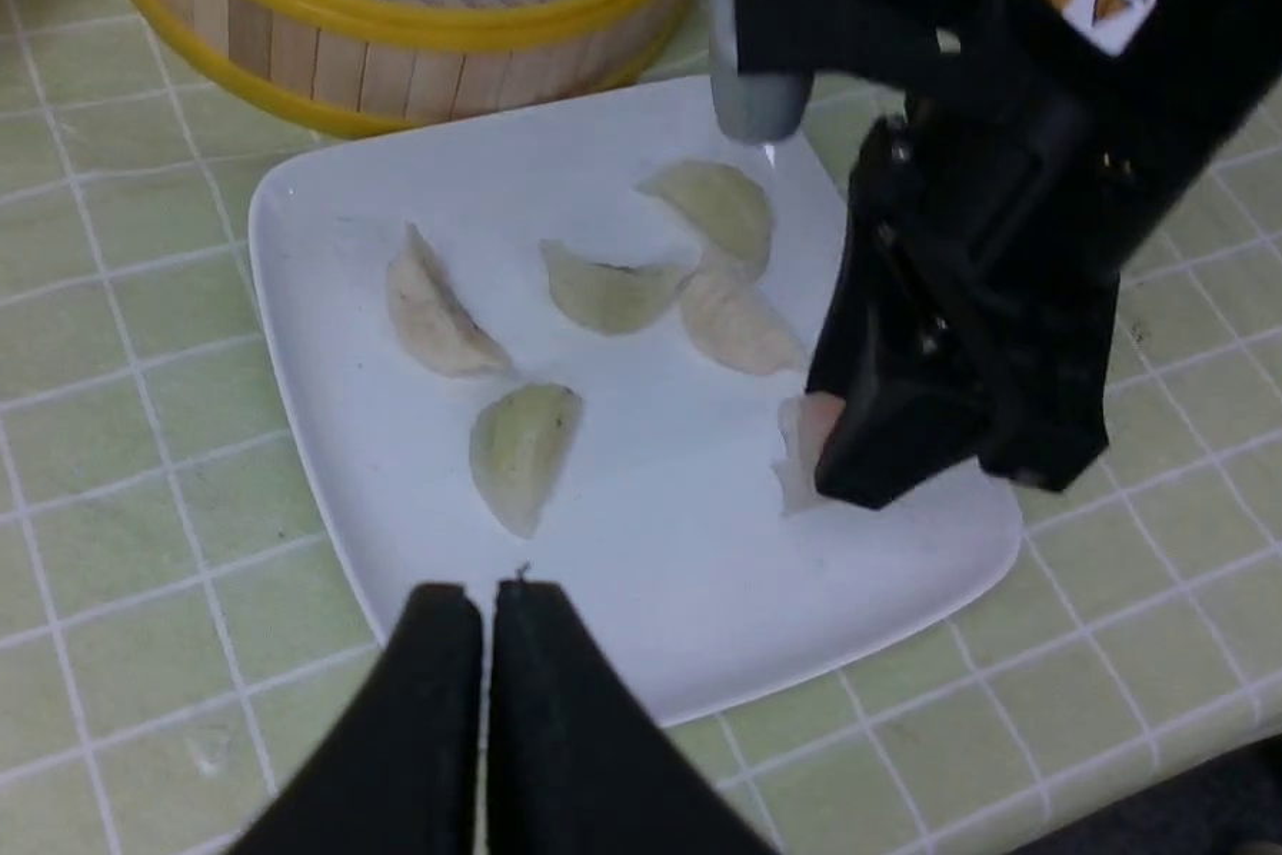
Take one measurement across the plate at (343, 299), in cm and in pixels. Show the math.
Real span ≈ 23.3 cm
Opposite edges: (530, 109), (736, 704)
Span in pixels = √((736 - 530)² + (704 - 109)²) = 630 px
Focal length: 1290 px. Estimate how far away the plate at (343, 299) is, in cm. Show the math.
Depth = focal length · real span / span in pixels = 1290 · 23.3 / 630 = 47.7 cm
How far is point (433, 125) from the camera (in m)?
0.493
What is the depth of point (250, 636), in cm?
41.1
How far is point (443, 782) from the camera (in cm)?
8.1
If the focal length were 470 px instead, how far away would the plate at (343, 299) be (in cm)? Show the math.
Depth = focal length · real span / span in pixels = 470 · 23.3 / 630 = 17.4 cm
